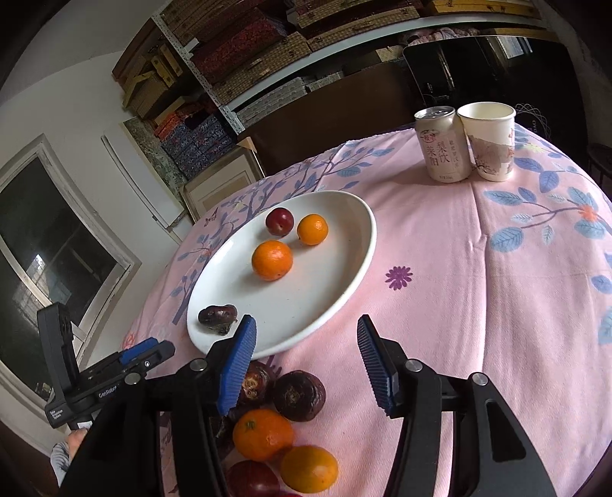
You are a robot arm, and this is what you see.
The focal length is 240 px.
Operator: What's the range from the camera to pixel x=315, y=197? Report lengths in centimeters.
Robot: about 32.8 centimeters
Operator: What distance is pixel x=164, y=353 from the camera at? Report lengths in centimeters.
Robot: about 19.6 centimeters
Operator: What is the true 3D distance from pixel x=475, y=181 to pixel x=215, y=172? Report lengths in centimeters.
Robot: about 131.3 centimeters
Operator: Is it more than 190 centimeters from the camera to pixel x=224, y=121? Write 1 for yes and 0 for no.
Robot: 0
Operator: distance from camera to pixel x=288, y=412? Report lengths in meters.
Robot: about 0.145 meters
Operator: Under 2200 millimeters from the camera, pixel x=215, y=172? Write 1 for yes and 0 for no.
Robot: 1
